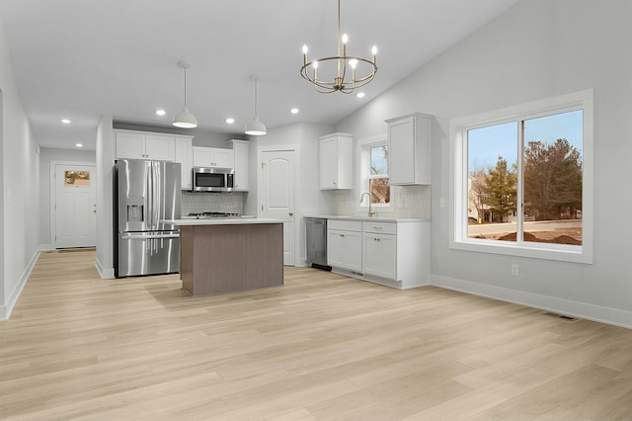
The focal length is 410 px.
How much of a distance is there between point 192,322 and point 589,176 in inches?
152

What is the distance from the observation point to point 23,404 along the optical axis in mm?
2195

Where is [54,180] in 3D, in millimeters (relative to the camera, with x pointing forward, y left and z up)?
(10133, 6399, 738)

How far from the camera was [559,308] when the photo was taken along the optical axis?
403 cm

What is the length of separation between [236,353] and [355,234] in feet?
10.7

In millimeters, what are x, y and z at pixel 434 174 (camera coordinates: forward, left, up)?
(5426, -1548, 473)

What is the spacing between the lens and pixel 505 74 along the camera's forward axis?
14.9ft

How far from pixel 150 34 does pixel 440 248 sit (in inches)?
165

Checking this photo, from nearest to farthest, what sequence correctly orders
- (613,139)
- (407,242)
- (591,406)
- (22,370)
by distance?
(591,406) < (22,370) < (613,139) < (407,242)

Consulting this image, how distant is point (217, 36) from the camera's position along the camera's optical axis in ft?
14.6

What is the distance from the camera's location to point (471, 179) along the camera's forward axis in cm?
518

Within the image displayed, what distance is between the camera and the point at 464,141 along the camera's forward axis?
5.17 m

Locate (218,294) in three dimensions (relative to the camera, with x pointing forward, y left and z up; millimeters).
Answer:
(4953, 1165, -999)

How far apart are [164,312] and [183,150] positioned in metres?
3.88

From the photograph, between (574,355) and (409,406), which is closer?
(409,406)

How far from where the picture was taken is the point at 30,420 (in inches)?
79.9

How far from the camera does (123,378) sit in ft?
8.28

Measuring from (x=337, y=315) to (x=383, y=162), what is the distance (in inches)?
128

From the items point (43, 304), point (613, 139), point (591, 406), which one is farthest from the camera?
point (43, 304)

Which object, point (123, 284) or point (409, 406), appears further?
point (123, 284)

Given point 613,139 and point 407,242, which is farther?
point 407,242

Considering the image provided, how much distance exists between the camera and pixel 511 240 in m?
4.71

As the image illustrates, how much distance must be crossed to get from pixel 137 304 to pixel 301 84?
3555mm
